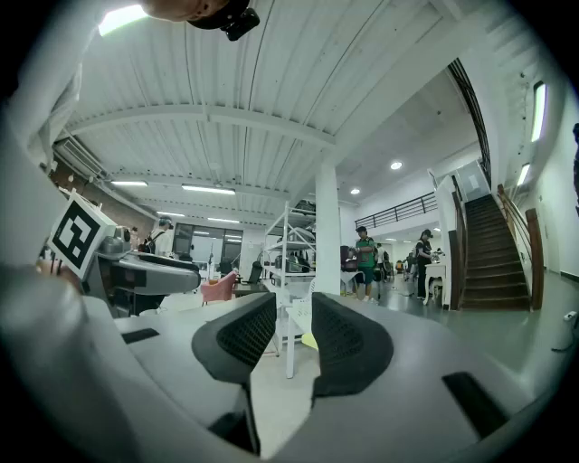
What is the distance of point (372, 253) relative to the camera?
2.595 m

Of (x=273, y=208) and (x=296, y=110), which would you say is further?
(x=273, y=208)

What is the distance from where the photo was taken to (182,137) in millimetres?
1631

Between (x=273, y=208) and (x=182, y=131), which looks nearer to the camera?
(x=182, y=131)

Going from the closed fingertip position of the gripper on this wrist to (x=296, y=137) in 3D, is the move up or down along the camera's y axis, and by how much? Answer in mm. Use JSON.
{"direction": "up", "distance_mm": 1204}

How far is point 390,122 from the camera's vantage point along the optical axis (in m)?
3.570

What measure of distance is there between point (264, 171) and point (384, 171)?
6.362 metres

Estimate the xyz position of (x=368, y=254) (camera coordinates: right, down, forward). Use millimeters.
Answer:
(1607, 585, 2600)

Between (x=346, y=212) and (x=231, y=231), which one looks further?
(x=346, y=212)

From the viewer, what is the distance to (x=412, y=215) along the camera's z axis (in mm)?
5080

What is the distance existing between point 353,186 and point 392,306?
675.0 cm

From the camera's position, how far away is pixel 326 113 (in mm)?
1380

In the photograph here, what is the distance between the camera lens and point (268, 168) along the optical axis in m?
2.574

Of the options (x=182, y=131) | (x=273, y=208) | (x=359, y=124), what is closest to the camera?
(x=359, y=124)

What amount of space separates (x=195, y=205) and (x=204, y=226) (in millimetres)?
1265

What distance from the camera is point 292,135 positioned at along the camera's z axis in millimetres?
1559

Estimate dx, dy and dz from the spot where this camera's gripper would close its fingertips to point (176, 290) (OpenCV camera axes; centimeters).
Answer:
(-11.7, 1.7, 0.8)

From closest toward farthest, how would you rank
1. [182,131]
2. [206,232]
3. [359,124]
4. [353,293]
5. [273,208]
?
1. [359,124]
2. [182,131]
3. [353,293]
4. [273,208]
5. [206,232]

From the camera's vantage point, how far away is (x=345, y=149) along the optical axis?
1.668m

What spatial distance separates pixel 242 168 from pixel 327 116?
6.096 ft

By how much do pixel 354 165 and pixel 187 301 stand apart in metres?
7.915

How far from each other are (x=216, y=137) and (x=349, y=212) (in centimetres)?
807.1

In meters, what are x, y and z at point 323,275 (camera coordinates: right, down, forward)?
(0.396, 0.604, 1.612)

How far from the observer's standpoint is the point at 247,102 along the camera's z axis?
1250 millimetres

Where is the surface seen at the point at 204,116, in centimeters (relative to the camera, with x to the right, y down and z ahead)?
(-100.4, -128.3, 117.5)

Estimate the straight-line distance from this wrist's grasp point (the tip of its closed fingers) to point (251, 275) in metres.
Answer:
3.466

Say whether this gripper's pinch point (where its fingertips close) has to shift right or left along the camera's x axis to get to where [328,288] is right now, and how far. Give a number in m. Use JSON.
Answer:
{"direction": "right", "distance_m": 0.474}
